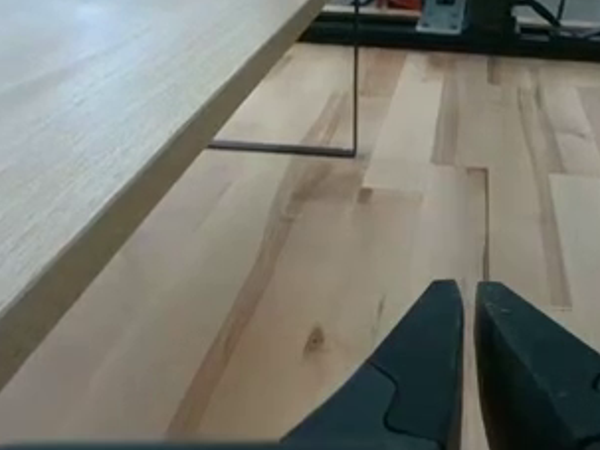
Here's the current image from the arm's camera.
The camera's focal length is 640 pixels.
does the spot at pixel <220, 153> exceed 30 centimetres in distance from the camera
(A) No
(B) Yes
B
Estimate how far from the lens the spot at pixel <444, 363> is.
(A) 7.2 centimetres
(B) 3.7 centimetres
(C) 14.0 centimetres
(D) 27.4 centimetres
A
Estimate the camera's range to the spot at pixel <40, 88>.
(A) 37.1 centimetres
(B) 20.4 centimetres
B
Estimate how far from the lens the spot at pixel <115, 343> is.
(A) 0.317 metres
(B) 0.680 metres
A
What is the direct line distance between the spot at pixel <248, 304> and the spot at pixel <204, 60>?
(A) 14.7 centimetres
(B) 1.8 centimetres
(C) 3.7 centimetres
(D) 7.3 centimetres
A
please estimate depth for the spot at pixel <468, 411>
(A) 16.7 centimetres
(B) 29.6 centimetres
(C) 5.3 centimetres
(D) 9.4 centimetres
D
